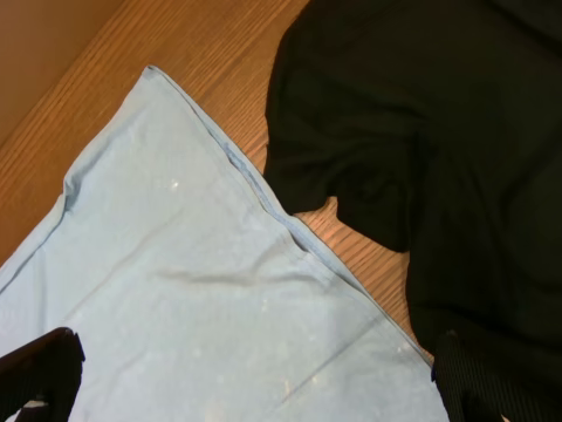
### How far ahead of the fingertips, along the gripper's axis, is the black garment at [452, 104]? Tell me briefly.
Still 11 in.

### does the gripper need to shift right to line up with the black garment at [452, 104]
Yes.

### From what the wrist cam shows, up or down to be dead-on the black garment at [452, 104]? Tell me briefly.
Nudge it up.

